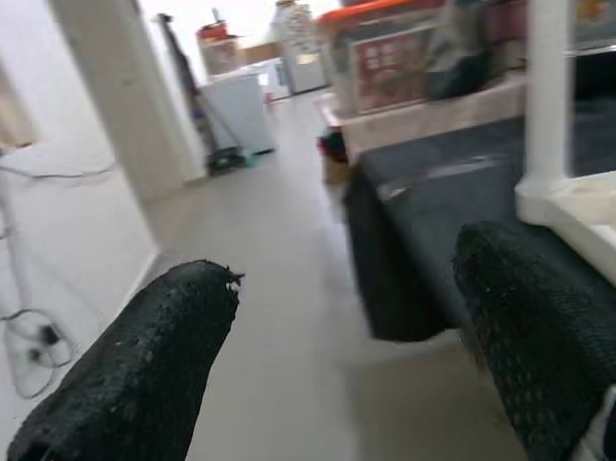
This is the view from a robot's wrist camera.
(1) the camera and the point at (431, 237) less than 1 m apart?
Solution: Yes.
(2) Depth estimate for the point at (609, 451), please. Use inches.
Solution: Its depth is about 2.3 in.
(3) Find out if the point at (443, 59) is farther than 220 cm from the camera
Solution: No.
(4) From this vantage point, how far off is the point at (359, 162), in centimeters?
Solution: Depth: 81.7 cm.
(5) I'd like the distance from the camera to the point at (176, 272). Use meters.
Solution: Approximately 0.088 m.
